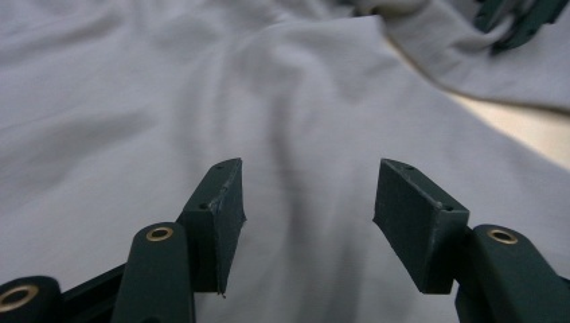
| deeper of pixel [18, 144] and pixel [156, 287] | Pixel [18, 144]. |
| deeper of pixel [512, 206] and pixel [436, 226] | Pixel [512, 206]. |
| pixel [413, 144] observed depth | 0.151 m. |
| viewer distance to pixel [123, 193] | 0.146 m. |
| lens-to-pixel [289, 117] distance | 0.162 m. |
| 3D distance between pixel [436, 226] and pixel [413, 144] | 0.091 m. |
